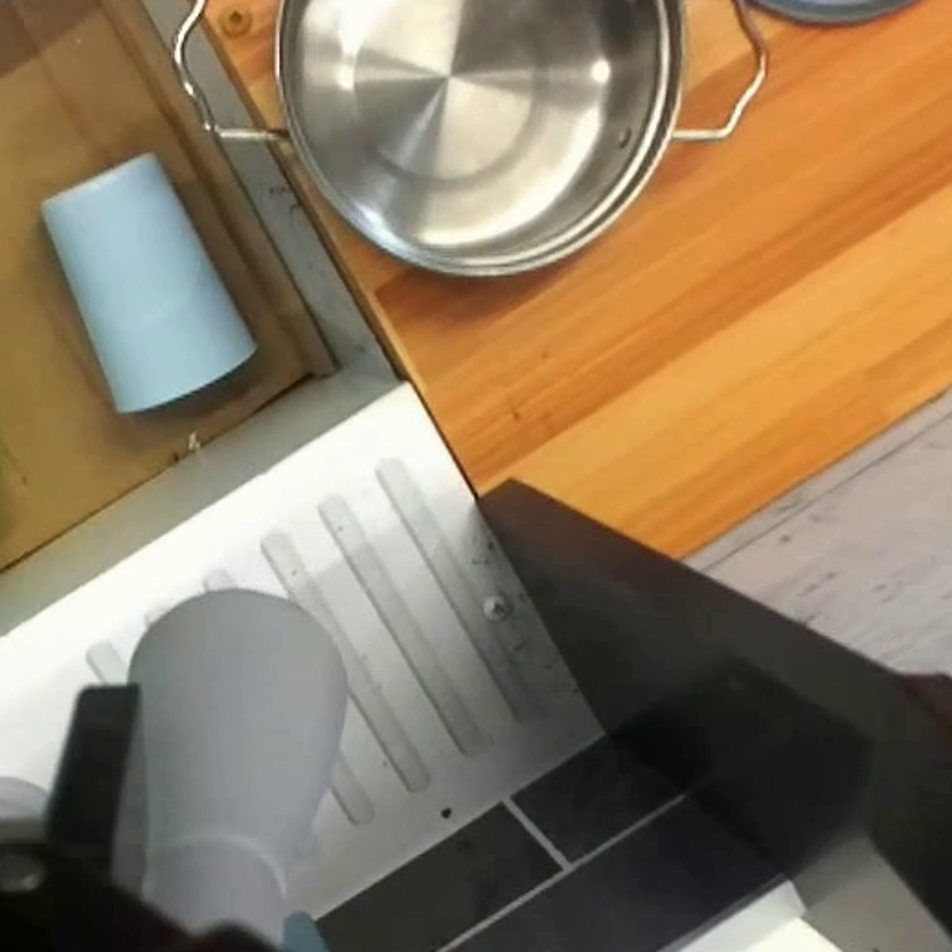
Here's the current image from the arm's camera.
Operator: Does the cup measure less than 100 millimetres from side to side? Answer yes or no.
Robot: yes
Operator: So how long's the cup (millimetres)? Digits only.
Robot: 66
Operator: From the camera's point of view, which is nearer: the cup or the pot at pixel (480, 43)?
Robot: pot
